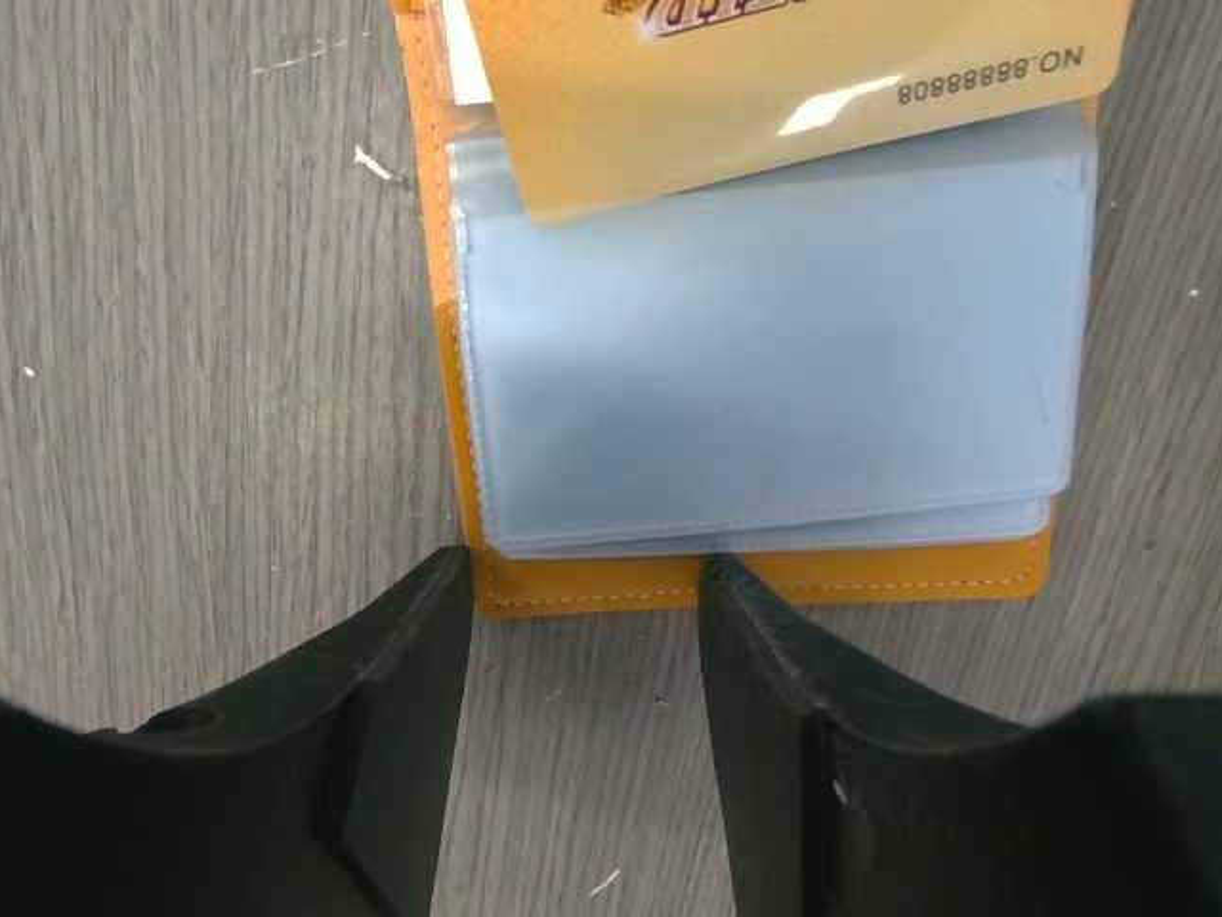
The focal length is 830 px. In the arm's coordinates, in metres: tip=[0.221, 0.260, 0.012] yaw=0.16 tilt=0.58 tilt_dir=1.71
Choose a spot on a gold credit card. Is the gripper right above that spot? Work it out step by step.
Gold credit card: pixel (753, 96)
Spot straight below the gripper: (580, 568)
Error right in the picture ≈ 0.024 m
Error up in the picture ≈ 0.077 m
Picture right, in the arm's axes = (cos(yaw), sin(yaw)) = (cos(0.16), sin(0.16)) = (0.987, 0.159)
Picture up, in the arm's axes = (-sin(yaw), cos(yaw)) = (-0.159, 0.987)
Move = error right × picture right + error up × picture up = 0.024 × (0.987, 0.159) + 0.077 × (-0.159, 0.987) = (0.011, 0.080) m
New position = tip + move = (0.221, 0.260) + (0.011, 0.080) = (0.232, 0.340) m
Distance to move = √(0.011² + 0.080²) = 0.081 m
Lined up (within 0.02 m)? 0.081 ≥ 0.02, so no
